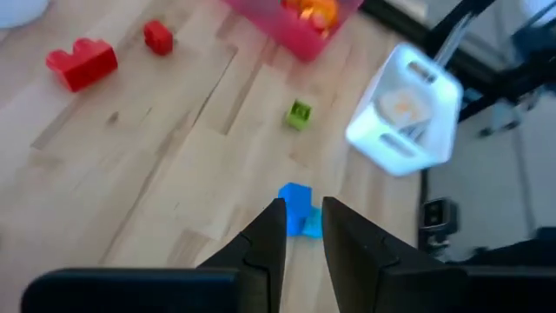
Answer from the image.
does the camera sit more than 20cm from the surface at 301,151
Yes.

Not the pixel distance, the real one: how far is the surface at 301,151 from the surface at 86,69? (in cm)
That's roughly 28.4cm.

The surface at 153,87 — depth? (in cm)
Roughly 36.5cm.

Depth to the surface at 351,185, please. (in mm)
418mm, roughly.

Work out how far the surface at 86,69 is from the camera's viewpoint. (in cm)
I'd estimate 31.7cm.

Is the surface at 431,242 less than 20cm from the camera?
No.

